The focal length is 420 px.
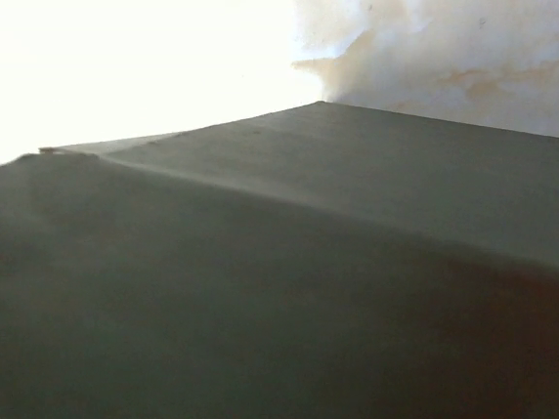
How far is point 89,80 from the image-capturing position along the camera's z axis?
0.174 metres

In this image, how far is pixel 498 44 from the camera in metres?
0.114

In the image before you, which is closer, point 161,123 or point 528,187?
point 528,187

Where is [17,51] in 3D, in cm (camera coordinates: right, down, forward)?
(-11.2, -6.8, 18.3)

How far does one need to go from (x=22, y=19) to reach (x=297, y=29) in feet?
0.395

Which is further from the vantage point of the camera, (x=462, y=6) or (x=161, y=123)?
(x=161, y=123)

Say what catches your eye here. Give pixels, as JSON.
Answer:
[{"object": "box", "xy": [369, 262]}]

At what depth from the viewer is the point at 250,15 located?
138 millimetres

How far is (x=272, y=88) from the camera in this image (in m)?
0.145

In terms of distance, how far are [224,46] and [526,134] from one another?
0.329 ft

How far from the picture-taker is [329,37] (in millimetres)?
131

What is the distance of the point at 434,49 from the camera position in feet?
0.396

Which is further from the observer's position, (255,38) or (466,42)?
(255,38)

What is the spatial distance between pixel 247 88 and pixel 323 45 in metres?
0.031

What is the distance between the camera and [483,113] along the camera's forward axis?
0.122 meters

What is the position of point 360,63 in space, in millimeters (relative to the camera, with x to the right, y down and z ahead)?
(25, -46, 130)

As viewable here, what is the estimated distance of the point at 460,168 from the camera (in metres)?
0.069

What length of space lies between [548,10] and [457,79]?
28mm
